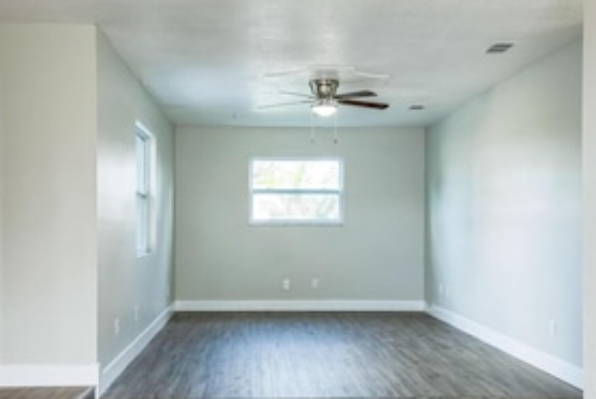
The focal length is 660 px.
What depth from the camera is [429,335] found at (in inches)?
271

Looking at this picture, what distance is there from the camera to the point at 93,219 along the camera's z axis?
4.40 metres

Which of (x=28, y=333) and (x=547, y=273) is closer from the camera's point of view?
(x=28, y=333)

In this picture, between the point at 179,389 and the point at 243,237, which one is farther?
the point at 243,237

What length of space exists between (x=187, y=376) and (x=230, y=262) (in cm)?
396

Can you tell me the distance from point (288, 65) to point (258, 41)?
0.76 m

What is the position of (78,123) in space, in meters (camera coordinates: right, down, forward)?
(-1.47, -0.50, 4.42)

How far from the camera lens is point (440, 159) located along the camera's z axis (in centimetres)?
822

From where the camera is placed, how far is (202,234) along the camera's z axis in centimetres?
882

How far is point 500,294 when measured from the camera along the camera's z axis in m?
6.20

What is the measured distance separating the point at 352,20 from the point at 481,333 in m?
3.76

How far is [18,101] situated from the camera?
174 inches

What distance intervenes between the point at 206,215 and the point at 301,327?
2245mm

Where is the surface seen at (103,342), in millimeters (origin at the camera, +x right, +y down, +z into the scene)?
(-1361, 1002, 4577)

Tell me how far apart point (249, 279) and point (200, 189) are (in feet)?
4.52

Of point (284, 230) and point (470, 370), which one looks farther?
point (284, 230)

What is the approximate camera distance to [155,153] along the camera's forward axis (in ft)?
23.6

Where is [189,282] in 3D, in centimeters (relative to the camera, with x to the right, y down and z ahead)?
(-145, 111, 880)

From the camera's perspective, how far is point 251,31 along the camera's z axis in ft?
14.9

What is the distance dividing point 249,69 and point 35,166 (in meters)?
2.05

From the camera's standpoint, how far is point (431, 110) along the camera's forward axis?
302 inches

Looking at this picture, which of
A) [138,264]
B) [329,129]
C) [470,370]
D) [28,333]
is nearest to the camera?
[28,333]

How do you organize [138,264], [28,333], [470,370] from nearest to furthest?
1. [28,333]
2. [470,370]
3. [138,264]
